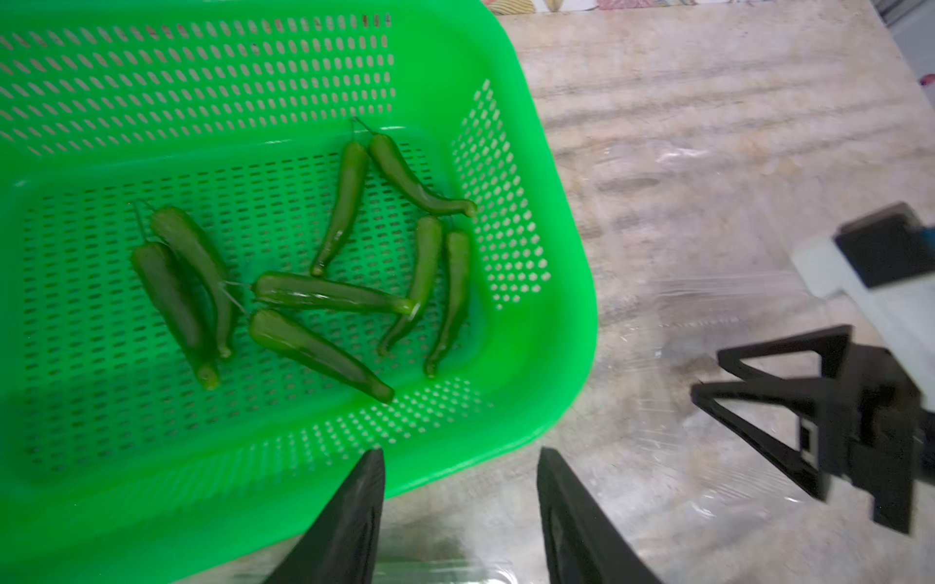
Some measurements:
Query: What 3D move, in the hand's own frame, puts the fingertips on the green basket at pixel <193, 104>?
(A) 0.179 metres to the right, then 0.090 metres down, then 0.182 metres forward (B) 0.179 metres to the left, then 0.090 metres down, then 0.182 metres forward (C) 0.179 metres to the right, then 0.090 metres up, then 0.182 metres forward (D) 0.179 metres to the left, then 0.090 metres up, then 0.182 metres forward
Result: D
